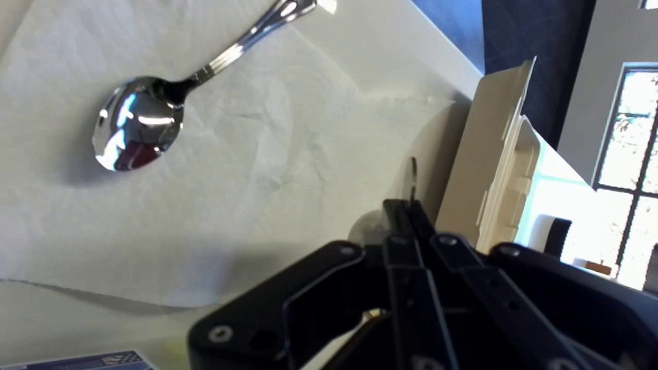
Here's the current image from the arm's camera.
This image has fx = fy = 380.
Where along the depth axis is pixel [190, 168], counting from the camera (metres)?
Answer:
0.205 m.
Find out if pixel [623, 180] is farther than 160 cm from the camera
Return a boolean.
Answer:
True
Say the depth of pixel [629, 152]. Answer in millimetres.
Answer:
3725 mm.
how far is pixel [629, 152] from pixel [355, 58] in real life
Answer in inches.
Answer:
177.8 in.
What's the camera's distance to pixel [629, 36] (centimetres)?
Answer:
372.8 cm.
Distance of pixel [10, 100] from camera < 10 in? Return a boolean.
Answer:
True
